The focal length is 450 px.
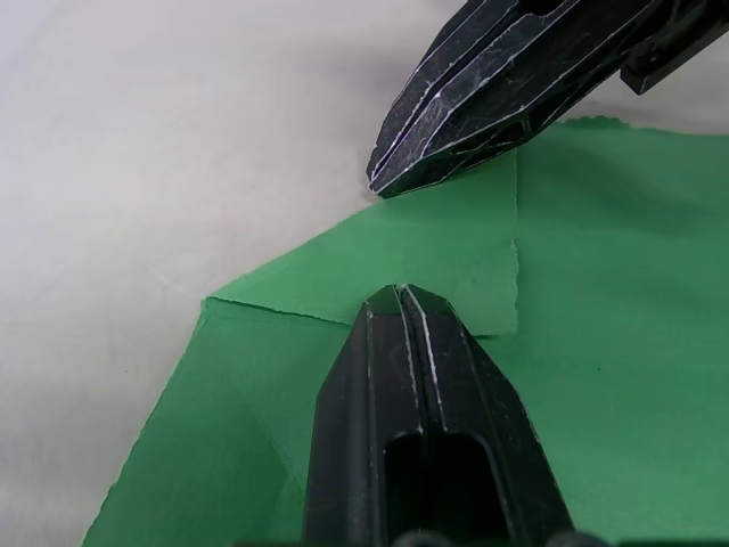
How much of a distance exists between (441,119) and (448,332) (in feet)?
0.16

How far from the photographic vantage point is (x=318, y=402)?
6.8cm

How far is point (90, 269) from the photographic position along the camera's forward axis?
12.3 centimetres

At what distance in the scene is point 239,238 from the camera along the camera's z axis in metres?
0.12

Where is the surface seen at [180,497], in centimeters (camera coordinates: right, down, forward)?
(-3.2, 3.9, 7.7)

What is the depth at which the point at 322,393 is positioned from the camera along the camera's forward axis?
0.07m

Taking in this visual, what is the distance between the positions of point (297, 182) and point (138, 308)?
2.17 inches

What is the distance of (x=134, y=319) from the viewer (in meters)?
0.11

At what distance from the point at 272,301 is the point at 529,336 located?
0.06 meters

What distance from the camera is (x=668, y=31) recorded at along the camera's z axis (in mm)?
94

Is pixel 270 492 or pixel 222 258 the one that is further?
pixel 222 258

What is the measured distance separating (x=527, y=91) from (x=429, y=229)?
38 mm

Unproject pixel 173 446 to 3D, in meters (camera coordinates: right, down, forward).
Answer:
(-0.036, 0.032, 0.083)

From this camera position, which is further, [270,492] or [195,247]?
[195,247]

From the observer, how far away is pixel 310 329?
98 millimetres

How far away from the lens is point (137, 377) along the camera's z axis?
0.10m

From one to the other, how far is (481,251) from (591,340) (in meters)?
0.03

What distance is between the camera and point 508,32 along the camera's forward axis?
91 mm

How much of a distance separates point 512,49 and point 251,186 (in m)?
0.08

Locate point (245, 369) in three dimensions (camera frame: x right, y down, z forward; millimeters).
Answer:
(-25, 21, 95)
